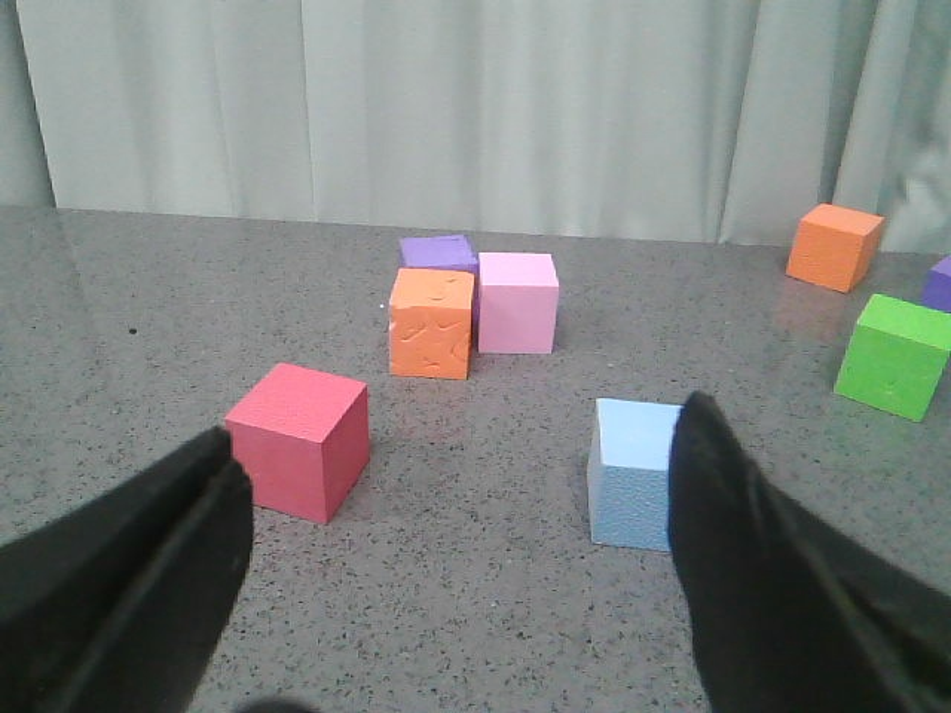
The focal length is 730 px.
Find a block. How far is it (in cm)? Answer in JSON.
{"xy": [299, 427], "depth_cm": 40.0}
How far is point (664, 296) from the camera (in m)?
0.683
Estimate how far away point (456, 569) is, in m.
0.397
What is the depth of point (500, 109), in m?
0.740
